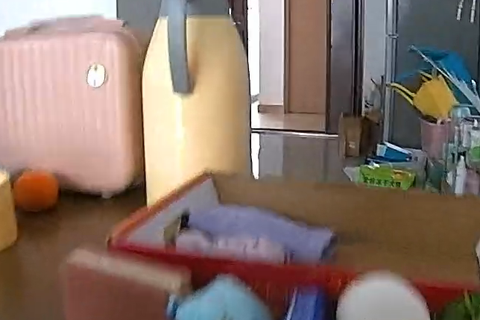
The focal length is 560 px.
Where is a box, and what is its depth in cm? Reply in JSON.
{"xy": [453, 245], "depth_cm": 56.4}
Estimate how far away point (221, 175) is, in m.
0.63
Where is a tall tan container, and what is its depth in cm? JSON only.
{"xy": [196, 107], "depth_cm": 64.5}
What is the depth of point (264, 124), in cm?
525.6
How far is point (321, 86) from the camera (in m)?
5.12
